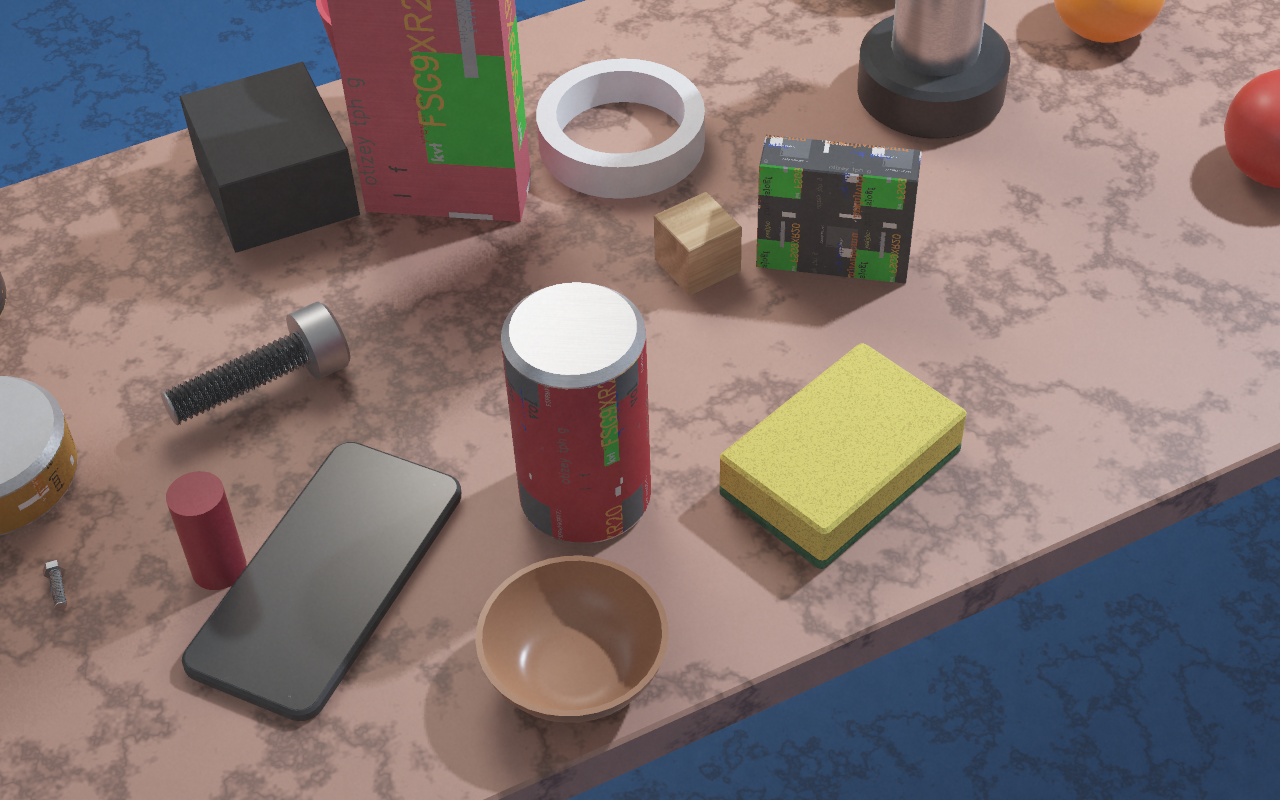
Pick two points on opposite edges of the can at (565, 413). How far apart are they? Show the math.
Real span ≈ 6.4 cm
Edge pixels: (510, 415), (648, 411)
Span in the image = √((648 - 510)² + (415 - 411)²) = 138 px
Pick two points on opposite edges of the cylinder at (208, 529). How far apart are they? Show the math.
Real span ≈ 2.6 cm
Edge pixels: (179, 539), (233, 521)
Span in the image = √((233 - 179)² + (539 - 521)²) = 57 px
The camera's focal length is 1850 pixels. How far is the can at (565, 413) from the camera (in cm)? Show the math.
Distance = focal length · real span / span in the image = 1850 · 6.4 / 138 = 85.8 cm
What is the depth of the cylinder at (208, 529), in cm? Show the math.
Distance = focal length · real span / span in the image = 1850 · 2.6 / 57 = 84.4 cm
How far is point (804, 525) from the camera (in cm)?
87.9
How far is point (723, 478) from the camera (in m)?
0.913
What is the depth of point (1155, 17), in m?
1.135
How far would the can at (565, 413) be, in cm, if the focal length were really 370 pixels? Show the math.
Distance = focal length · real span / span in the image = 370 · 6.4 / 138 = 17.2 cm
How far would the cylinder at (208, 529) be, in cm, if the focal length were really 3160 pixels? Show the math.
Distance = focal length · real span / span in the image = 3160 · 2.6 / 57 = 144.1 cm
